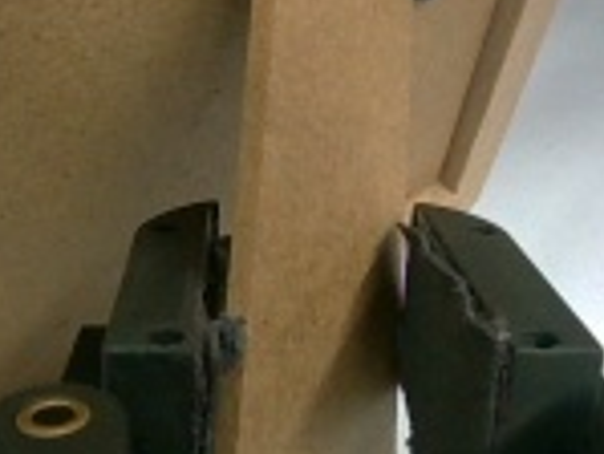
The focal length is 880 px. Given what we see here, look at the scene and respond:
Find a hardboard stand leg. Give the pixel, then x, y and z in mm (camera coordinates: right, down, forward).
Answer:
[314,172], at (1, -5, 83)

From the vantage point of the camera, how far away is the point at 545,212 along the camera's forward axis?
17.9 centimetres

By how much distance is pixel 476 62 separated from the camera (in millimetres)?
171

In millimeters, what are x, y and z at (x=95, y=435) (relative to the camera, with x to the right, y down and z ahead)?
(-15, 16, 64)

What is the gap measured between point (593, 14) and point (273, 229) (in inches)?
6.48

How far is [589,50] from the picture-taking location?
0.681 feet

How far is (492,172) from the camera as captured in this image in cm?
18.2

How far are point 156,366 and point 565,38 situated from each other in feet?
0.55

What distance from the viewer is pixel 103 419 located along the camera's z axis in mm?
65

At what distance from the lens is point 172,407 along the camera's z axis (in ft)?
0.23

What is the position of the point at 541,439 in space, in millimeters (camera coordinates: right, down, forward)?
(19, 17, 72)

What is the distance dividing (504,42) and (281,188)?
10.3 centimetres

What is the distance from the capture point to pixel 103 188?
0.376ft

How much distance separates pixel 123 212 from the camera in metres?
0.12
